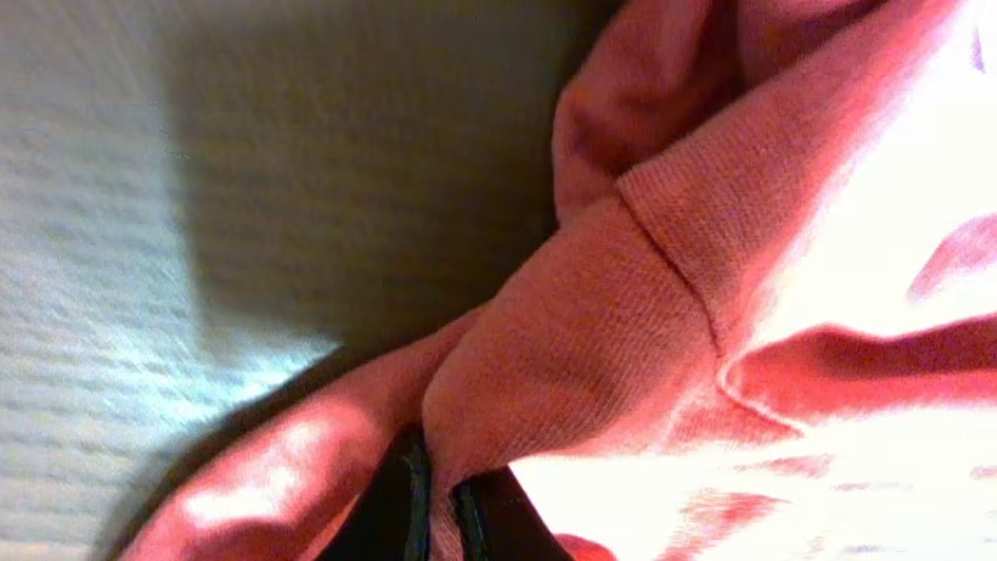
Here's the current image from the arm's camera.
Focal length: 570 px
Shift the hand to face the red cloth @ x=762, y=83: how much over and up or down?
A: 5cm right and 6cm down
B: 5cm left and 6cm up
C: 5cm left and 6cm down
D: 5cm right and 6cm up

D

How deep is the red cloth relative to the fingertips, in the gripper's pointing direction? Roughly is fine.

2cm

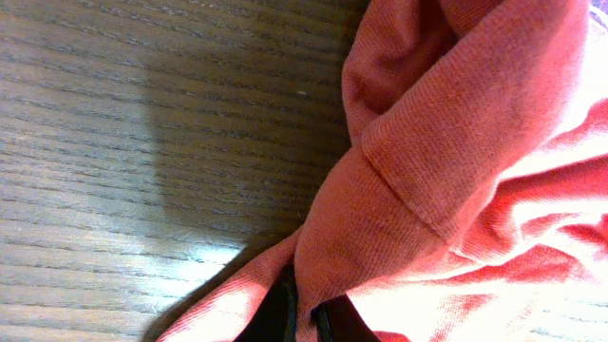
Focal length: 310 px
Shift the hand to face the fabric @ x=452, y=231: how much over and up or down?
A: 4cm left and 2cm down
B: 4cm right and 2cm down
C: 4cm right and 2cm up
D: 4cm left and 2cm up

C

